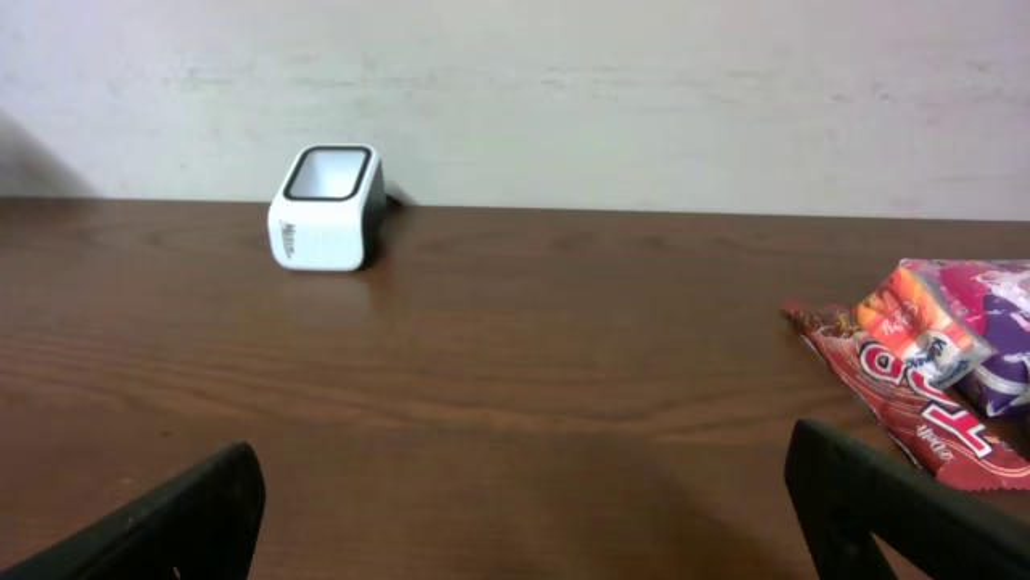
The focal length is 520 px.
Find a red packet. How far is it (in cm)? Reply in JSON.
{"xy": [942, 435], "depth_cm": 28.6}
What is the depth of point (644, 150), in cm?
55.4
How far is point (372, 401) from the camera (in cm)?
34.5
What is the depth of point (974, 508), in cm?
6.3
